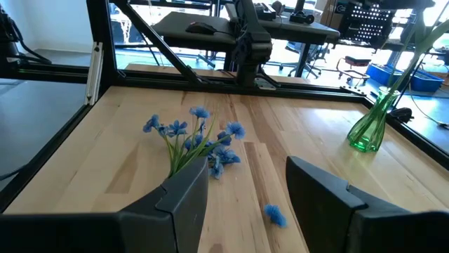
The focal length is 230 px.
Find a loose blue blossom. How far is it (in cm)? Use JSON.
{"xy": [275, 216], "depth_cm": 30.4}
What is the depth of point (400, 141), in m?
0.536
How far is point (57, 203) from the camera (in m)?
0.288
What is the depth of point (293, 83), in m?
0.728
